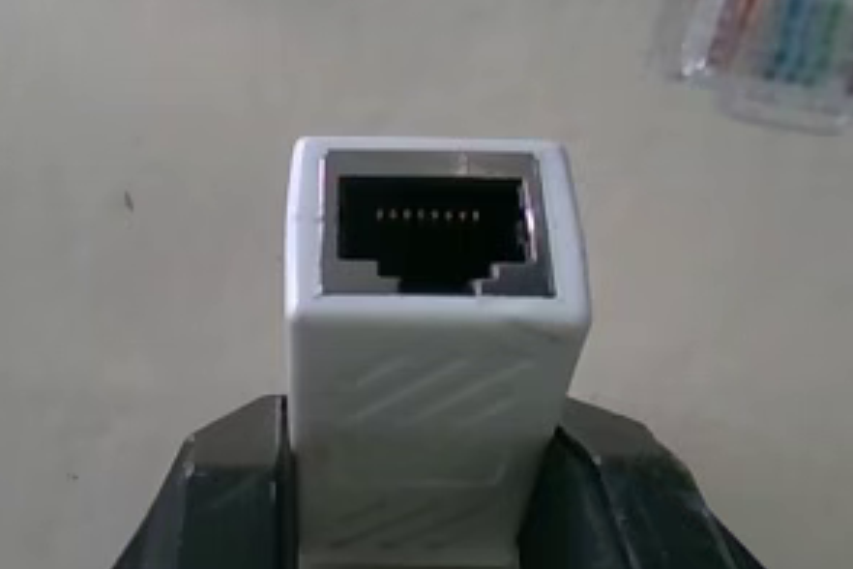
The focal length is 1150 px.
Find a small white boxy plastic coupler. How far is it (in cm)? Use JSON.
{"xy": [427, 338], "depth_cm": 8.0}
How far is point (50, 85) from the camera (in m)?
0.125
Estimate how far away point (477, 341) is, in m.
0.080
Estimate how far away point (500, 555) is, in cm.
9.7
